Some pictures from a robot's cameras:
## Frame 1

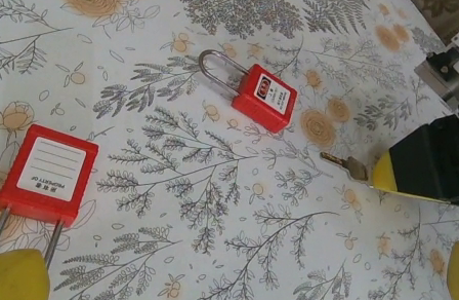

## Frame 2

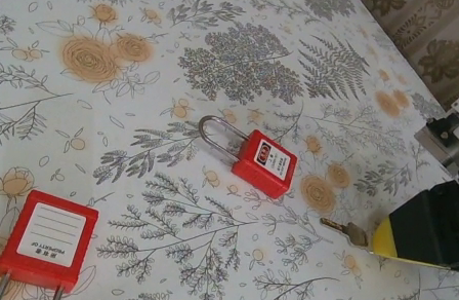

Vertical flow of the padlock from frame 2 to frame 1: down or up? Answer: up
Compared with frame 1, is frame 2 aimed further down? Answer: no
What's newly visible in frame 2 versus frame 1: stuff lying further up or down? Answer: up
